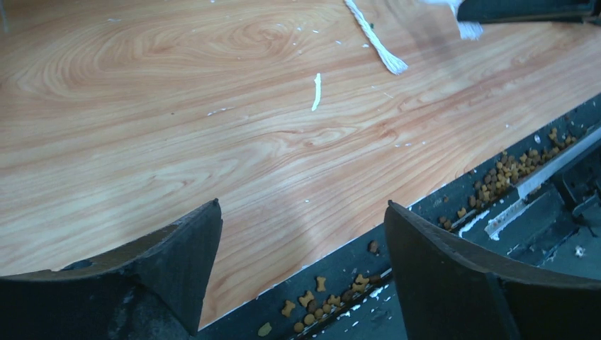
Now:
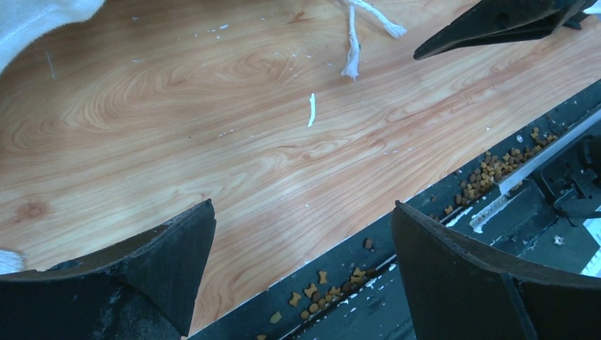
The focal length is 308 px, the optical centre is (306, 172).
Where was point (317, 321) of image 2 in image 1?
[314, 336]
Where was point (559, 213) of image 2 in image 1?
[579, 221]
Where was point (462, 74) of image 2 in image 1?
[481, 65]
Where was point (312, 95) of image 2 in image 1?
[318, 75]
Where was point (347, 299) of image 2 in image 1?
[349, 312]
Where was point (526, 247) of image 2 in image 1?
[545, 258]
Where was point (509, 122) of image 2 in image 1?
[530, 120]
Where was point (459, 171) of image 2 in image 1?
[474, 170]
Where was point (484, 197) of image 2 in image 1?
[502, 200]
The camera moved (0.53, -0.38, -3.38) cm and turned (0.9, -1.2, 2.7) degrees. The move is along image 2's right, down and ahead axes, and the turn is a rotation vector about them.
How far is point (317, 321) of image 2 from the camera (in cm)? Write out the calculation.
In image 1: (314, 336)
Lens distortion: small
Corrected for the turn = (314, 336) rotated by (-0.9, 1.2, -2.7) degrees = (328, 342)
Disparity in y = 342 - 321 = 21 px
Pixels from centre = 342 - 172 = 170 px
Depth = (focal length * move down - pixels from centre * move ahead) / disparity = (308 * (-0.38) - 170 * (-3.38)) / 21 = (-117.04 - (-574.6)) / 21 = 457.56 / 21 = 21.8 cm
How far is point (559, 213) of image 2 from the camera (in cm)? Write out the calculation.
In image 1: (579, 221)
Lens distortion: small
Corrected for the turn = (579, 221) rotated by (-0.9, 1.2, -2.7) degrees = (594, 214)
Disparity in x = 594 - 559 = 35 px
Pixels from centre = 594 - 306 = 288 px
Depth = (focal length * move right - pixels from centre * move ahead) / disparity = (308 * 0.53 - 288 * (-3.38)) / 35 = (163.24 - (-973.44)) / 35 = 1136.68 / 35 = 32.5 cm
